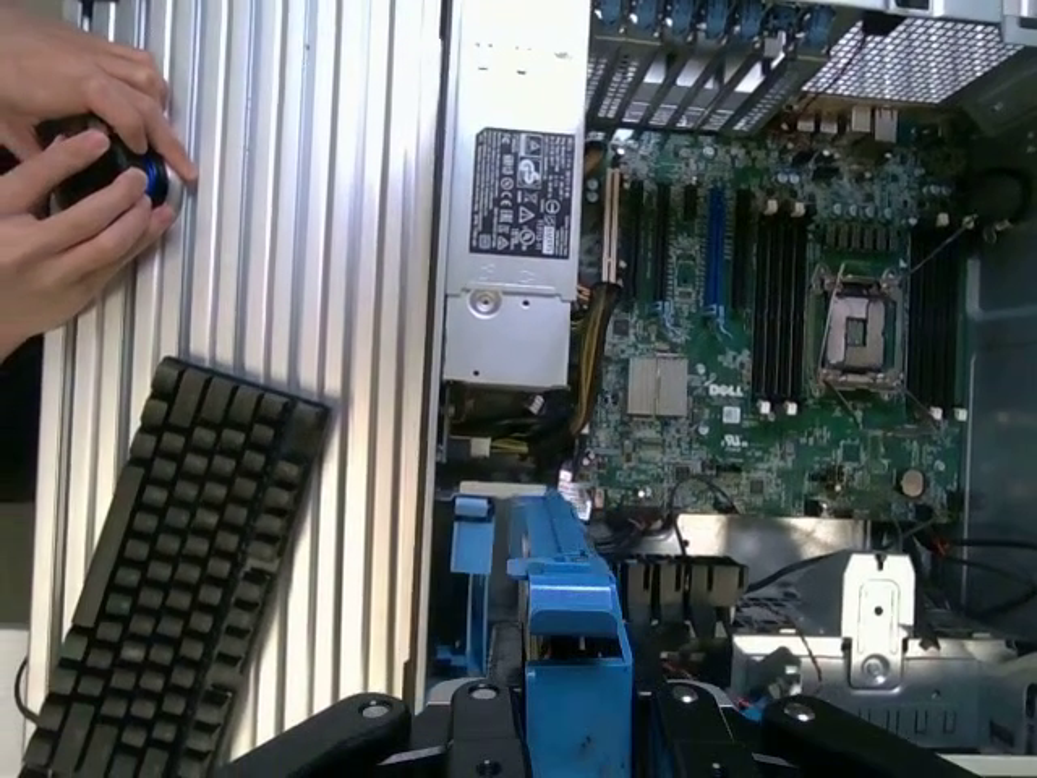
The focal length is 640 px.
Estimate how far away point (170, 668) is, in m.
0.44
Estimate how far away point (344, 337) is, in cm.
48.2
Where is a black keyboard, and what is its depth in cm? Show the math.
Position in the image: (224, 449)
Opposite edges: (91, 563), (260, 620)
Span in the image = √((260 − 91)² + (620 − 563)²) = 178 px
Actual span ≈ 12.1 cm
Distance from the camera = focal length × actual span ÷ span in the image = 640 × 12.1 ÷ 178 = 43.5 cm
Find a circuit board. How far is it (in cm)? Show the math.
Position in the image: (729, 389)
Opposite edges: (771, 514), (777, 138)
Span in the image = √((777 − 771)² + (514 − 138)²) = 376 px
Actual span ≈ 28.8 cm
Distance from the camera = focal length × actual span ÷ span in the image = 640 × 28.8 ÷ 376 = 49.0 cm
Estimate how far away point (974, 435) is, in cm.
48.5
